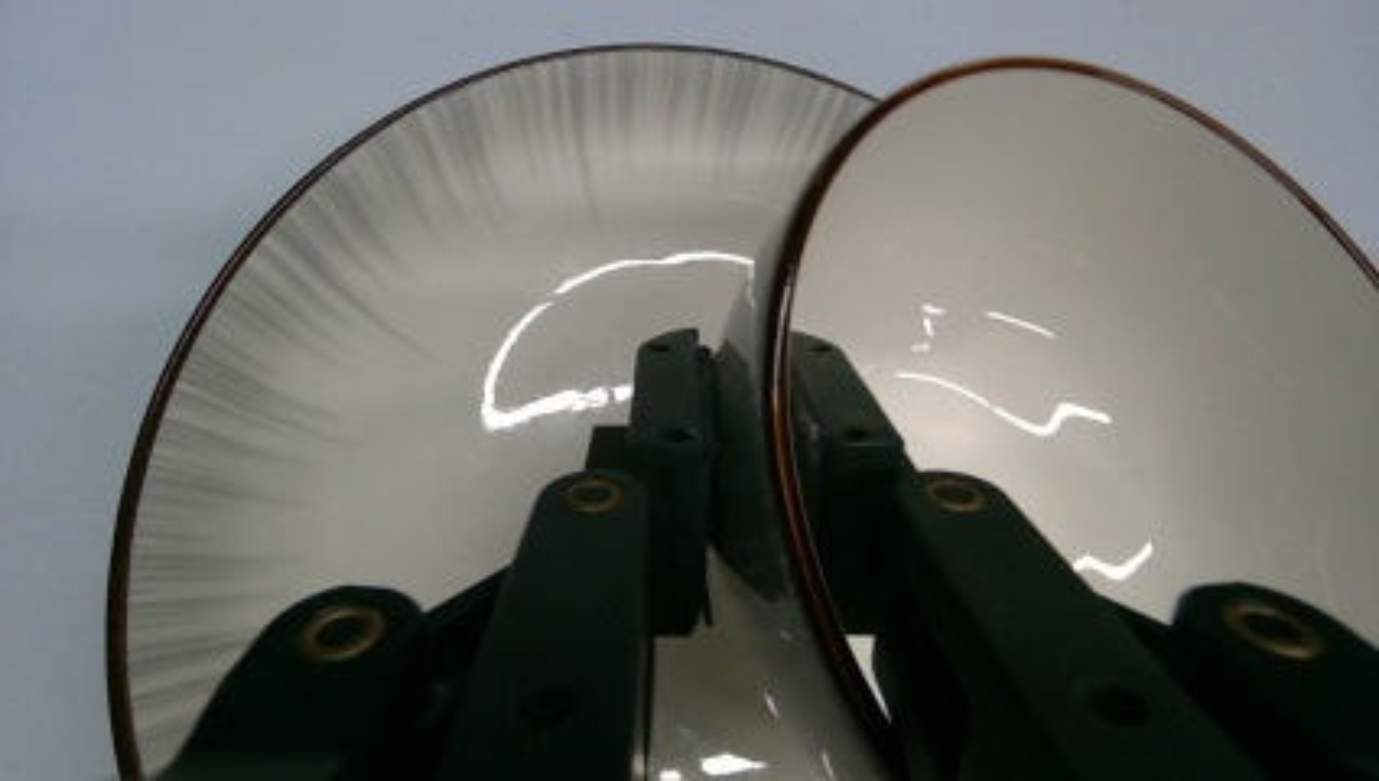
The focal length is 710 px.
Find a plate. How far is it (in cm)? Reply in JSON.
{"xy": [535, 226], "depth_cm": 13.9}
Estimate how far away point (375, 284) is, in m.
0.12
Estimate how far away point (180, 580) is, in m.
0.09
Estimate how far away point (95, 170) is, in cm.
12.9
